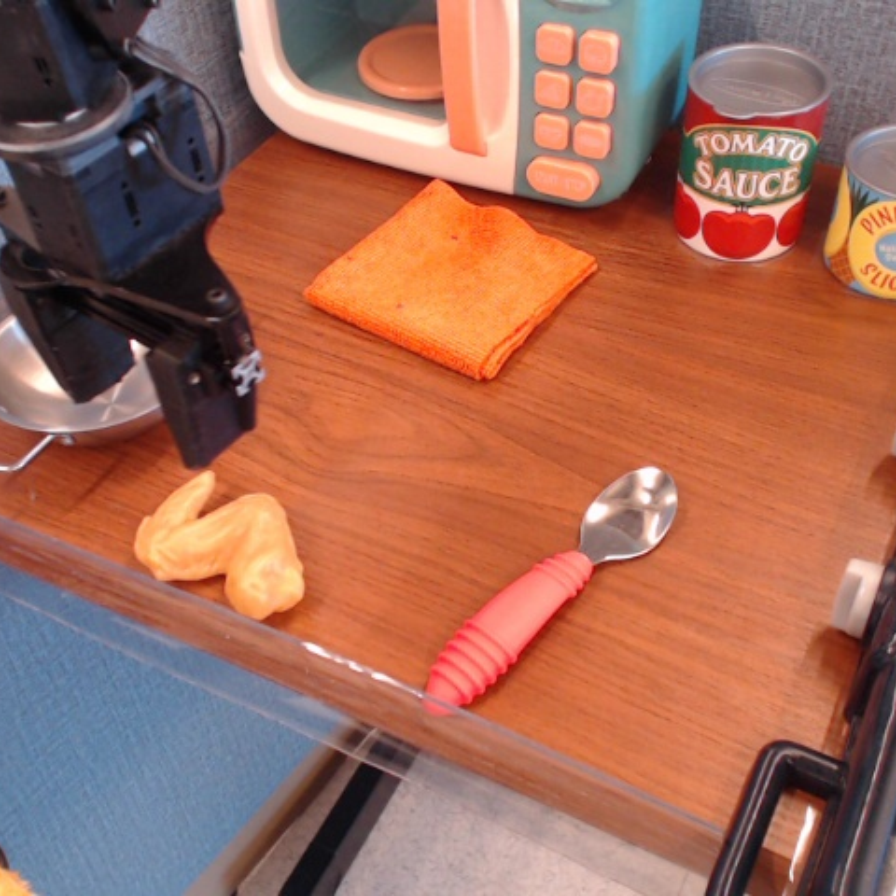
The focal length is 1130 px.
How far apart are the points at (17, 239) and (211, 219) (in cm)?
6.4
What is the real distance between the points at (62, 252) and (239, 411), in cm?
6.9
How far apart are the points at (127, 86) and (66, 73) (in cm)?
2.1
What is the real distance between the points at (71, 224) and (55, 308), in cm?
5.7
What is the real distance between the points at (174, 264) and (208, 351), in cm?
2.6
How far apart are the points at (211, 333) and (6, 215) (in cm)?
7.7
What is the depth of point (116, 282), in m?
0.306
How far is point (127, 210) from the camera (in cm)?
30.4
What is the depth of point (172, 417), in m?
0.329
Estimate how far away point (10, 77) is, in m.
0.271
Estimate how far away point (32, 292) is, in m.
0.338
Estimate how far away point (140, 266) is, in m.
0.311
